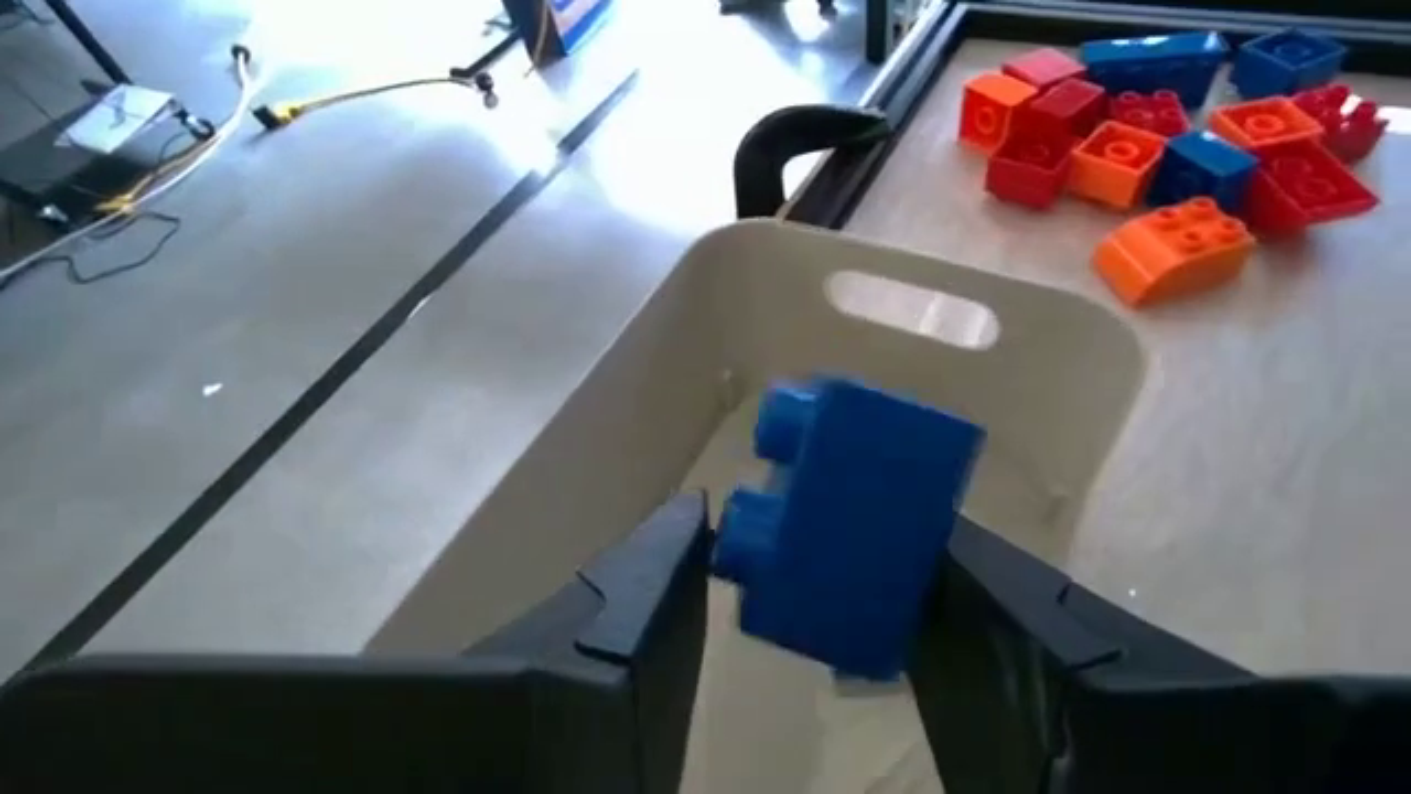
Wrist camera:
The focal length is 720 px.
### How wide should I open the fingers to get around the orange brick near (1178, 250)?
38 mm.

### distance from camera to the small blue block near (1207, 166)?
300 mm.

